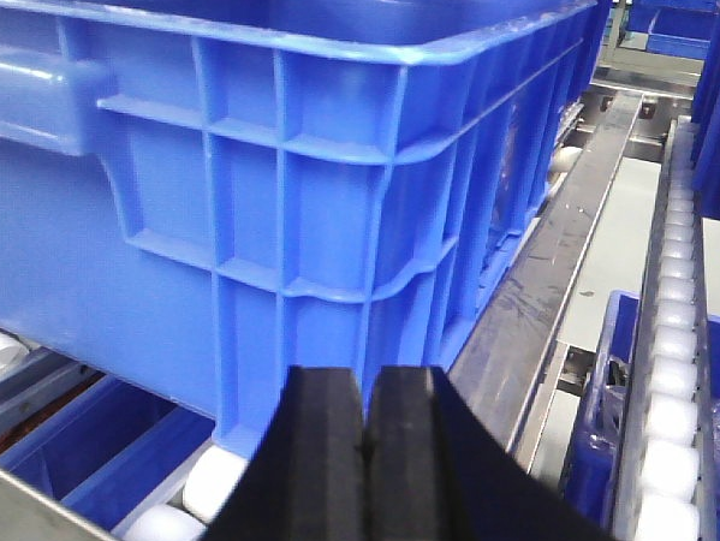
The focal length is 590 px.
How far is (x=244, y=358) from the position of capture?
0.751ft

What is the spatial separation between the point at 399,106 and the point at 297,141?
0.03 meters

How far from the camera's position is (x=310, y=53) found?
0.495 ft

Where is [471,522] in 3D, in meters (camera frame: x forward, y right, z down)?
(0.067, 0.012, 0.028)

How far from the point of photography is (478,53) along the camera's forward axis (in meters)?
0.18

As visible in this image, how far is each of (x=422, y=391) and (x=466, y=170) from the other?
15.0cm

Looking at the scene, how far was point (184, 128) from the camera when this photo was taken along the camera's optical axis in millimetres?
187

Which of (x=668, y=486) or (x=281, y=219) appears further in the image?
(x=668, y=486)

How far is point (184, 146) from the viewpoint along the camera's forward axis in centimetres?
19.1

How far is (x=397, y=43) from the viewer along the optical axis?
49.5cm

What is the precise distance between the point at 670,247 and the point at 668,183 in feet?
0.56

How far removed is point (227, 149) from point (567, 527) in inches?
5.88

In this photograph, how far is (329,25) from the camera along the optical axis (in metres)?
0.54

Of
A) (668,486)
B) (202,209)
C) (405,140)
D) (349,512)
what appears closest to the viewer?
(349,512)

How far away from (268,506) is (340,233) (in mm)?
117

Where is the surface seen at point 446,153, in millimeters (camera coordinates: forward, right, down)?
(201, 29, -40)

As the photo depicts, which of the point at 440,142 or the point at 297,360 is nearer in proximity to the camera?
the point at 440,142

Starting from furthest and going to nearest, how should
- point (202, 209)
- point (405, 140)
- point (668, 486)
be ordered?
point (668, 486)
point (202, 209)
point (405, 140)

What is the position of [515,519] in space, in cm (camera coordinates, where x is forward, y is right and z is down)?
(6.8, 1.7, 2.8)

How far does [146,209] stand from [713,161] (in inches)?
20.36

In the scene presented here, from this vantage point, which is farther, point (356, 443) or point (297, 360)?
point (297, 360)

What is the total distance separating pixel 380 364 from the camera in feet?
0.75

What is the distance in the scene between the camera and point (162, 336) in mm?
248
